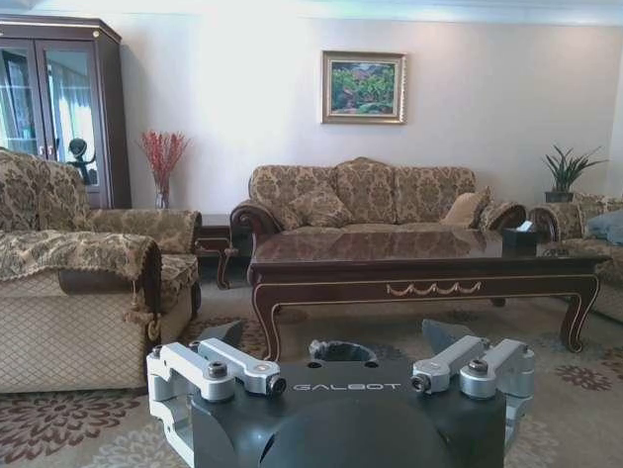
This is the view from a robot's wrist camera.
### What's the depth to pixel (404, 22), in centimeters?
361.8 centimeters

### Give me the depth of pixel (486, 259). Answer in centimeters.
178.3 centimeters

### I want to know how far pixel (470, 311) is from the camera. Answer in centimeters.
253.0 centimeters

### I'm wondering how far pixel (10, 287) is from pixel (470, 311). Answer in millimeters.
2412 millimeters

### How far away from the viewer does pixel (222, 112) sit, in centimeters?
360.7 centimeters

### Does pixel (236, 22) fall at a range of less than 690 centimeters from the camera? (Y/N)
Y

